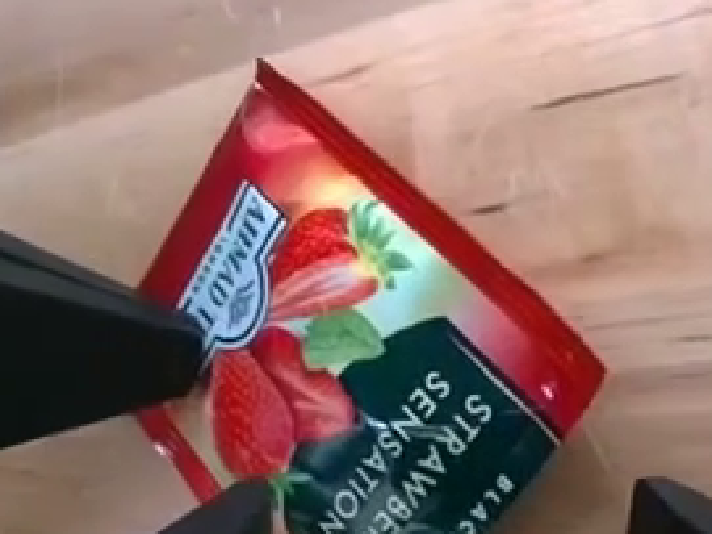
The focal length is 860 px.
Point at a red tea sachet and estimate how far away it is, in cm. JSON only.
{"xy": [400, 388], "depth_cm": 12.2}
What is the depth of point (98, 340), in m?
0.13
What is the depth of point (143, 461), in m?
0.15
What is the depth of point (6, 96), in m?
0.17
